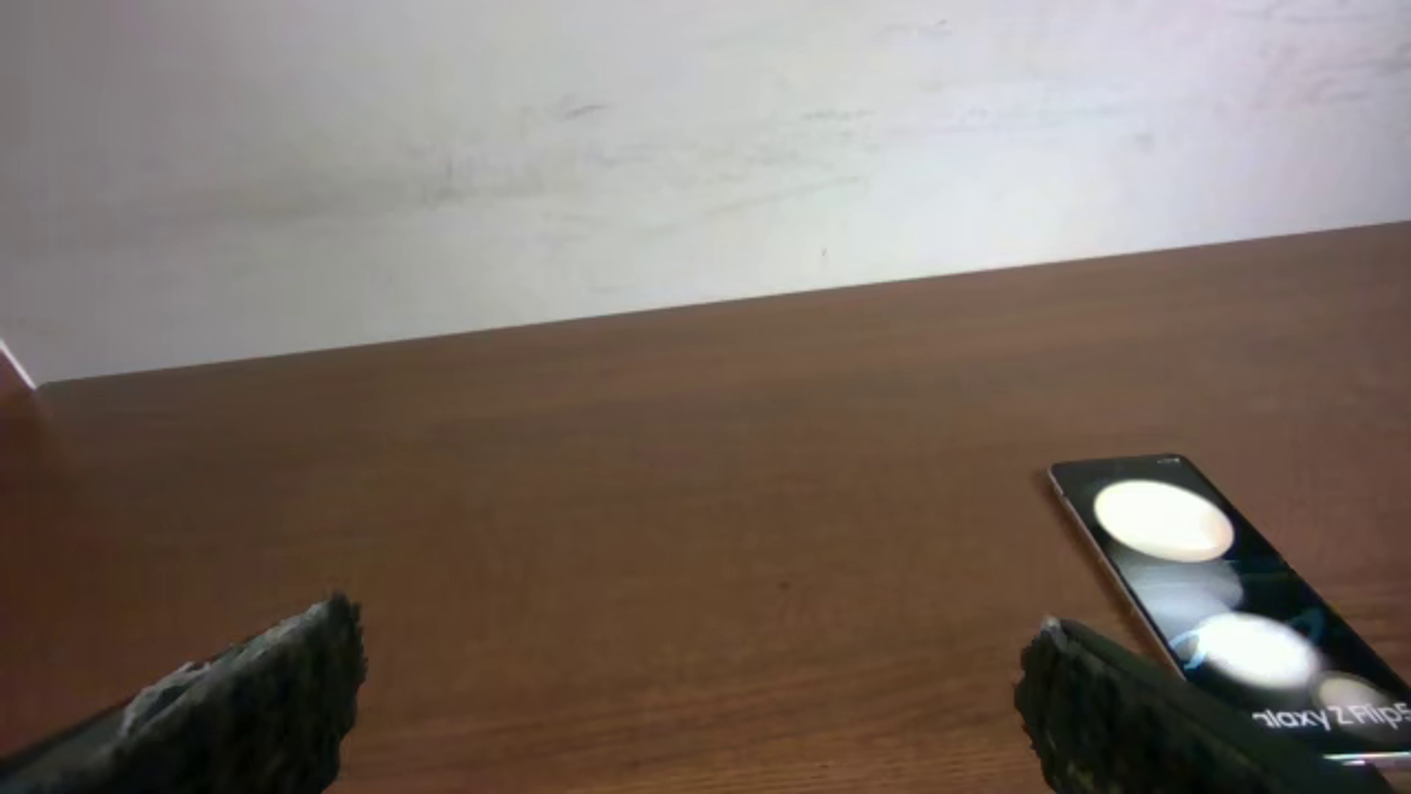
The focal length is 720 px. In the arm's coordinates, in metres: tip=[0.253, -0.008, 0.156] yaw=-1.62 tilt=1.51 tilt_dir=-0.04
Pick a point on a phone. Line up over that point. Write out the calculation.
Phone: at (1257, 640)
Where the gripper would land: below the image
Gap right in the image ≈ 0.196 m
Gap up in the image ≈ 0.125 m
Image right, in the arm's axes = (cos(yaw), sin(yaw)) = (cos(-1.62), sin(-1.62)) = (-0.049, -0.999)
Image up, in the arm's axes = (-sin(yaw), cos(yaw)) = (0.999, -0.049)
Move = gap right × image right + gap up × image up = 0.196 × (-0.049, -0.999) + 0.125 × (0.999, -0.049) = (0.115, -0.202) m
Goal = tip + move = (0.253, -0.008) + (0.115, -0.202) = (0.368, -0.210) m
Distance to move = √(0.115² + (-0.202)²) = 0.232 m
Already lined up (within 0.02 m)? 0.232 ≥ 0.02, so no
